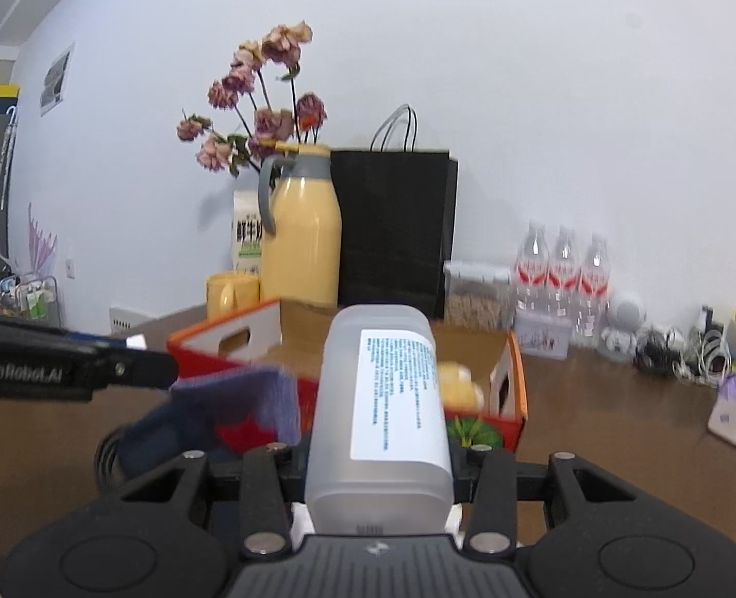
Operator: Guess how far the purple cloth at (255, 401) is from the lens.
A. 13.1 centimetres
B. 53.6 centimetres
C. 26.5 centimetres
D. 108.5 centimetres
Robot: C
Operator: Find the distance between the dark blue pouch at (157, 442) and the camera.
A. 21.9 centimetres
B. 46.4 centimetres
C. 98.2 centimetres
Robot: A
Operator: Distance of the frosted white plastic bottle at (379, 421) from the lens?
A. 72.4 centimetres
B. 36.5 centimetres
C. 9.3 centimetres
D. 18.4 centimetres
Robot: C
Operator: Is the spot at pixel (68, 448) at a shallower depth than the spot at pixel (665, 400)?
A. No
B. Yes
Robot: B
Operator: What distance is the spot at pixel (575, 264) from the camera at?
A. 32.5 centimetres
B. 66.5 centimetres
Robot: B
